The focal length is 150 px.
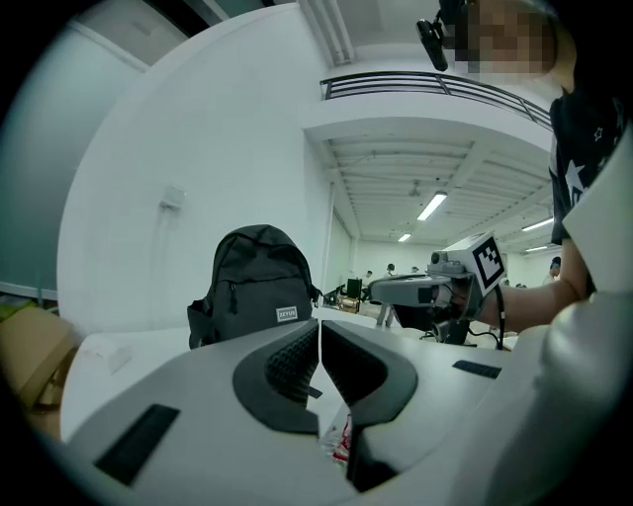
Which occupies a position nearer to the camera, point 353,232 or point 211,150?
point 211,150

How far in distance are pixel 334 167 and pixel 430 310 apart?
222.4cm

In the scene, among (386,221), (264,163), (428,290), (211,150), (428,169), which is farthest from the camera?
(386,221)

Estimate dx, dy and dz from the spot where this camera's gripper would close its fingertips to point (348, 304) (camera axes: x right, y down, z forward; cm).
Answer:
(60.8, 102.3, 278.9)

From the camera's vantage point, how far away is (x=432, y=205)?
7.220 ft

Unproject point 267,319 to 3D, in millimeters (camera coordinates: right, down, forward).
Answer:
(-109, 147, 297)

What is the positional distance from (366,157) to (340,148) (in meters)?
0.390

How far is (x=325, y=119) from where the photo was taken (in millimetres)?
1173

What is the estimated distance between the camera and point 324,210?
2.206 m

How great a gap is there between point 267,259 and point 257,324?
0.562 ft

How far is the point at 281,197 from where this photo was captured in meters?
1.093

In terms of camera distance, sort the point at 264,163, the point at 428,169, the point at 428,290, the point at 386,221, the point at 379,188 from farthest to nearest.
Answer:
1. the point at 386,221
2. the point at 379,188
3. the point at 428,169
4. the point at 264,163
5. the point at 428,290

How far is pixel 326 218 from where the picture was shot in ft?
7.669

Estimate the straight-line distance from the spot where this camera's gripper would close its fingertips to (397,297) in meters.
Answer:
0.105

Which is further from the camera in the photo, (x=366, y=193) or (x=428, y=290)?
(x=366, y=193)

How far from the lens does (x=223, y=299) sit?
24.5 centimetres

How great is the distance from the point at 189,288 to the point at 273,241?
0.461 m

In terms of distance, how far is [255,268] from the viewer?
0.342 m

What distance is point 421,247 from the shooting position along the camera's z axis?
4.673 metres

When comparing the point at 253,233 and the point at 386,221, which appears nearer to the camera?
the point at 253,233

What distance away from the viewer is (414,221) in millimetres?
4004

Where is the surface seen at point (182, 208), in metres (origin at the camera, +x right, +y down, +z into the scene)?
(-0.528, -0.172, 0.449)

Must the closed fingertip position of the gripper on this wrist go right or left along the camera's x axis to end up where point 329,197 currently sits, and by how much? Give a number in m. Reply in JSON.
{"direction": "right", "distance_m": 0.184}

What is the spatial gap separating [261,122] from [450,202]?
3.674 m

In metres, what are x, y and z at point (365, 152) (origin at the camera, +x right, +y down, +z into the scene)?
(0.666, -1.407, 1.828)

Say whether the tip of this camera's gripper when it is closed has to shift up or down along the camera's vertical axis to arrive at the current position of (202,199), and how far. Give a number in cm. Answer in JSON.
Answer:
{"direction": "up", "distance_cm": 28.0}

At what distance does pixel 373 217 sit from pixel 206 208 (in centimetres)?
437.9
